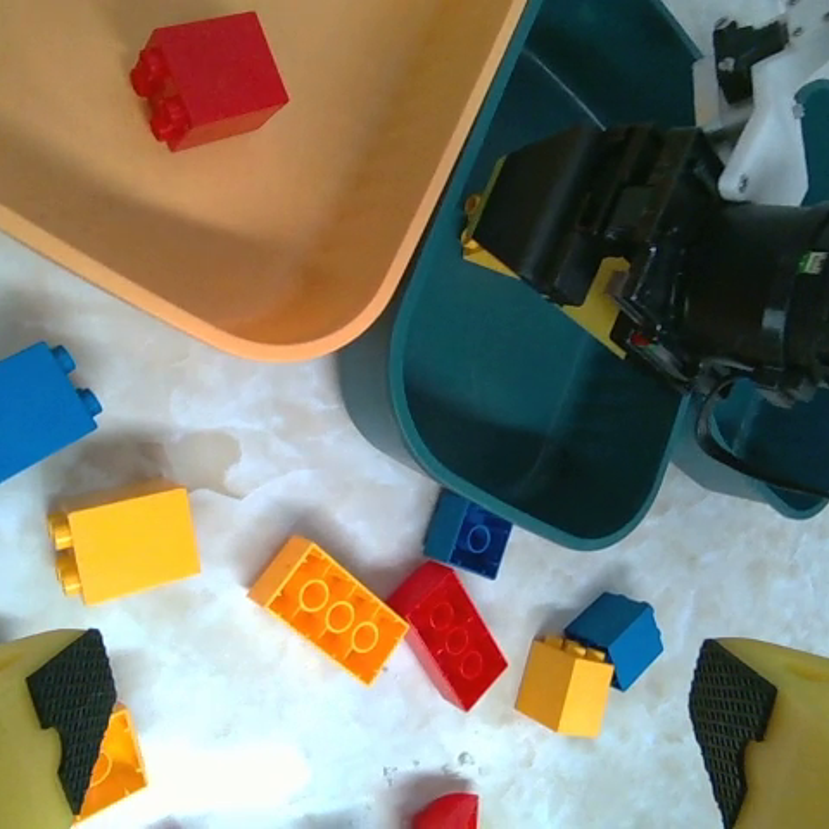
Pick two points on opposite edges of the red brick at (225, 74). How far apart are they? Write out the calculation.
True size ≈ 5.0 cm
Endpoints: (140, 97), (275, 61)
Size in pixels = sqrt((275 - 140)^2 + (97 - 61)^2) = 140 px
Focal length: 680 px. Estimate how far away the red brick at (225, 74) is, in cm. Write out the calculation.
Depth = focal length * true size / size in pixels = 680 * 5.0 / 140 = 24.3 cm
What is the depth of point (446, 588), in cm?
30.9
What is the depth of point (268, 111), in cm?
24.5
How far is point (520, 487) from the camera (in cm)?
35.2
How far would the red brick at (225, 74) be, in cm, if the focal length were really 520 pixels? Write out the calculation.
Depth = focal length * true size / size in pixels = 520 * 5.0 / 140 = 18.6 cm
